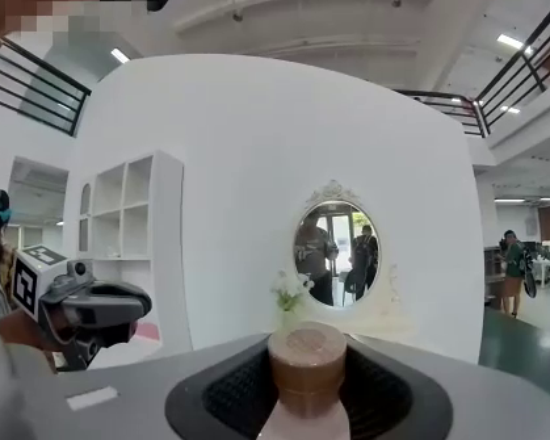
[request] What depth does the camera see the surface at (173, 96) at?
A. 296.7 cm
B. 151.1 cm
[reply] B
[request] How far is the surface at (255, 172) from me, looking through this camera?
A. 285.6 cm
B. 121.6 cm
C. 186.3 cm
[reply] B
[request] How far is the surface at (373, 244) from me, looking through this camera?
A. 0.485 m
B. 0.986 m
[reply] B
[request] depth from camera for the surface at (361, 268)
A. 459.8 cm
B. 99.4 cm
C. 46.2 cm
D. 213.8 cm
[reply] B
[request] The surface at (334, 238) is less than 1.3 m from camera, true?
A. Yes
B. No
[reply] A
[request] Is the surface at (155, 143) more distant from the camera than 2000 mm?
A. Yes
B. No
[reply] B
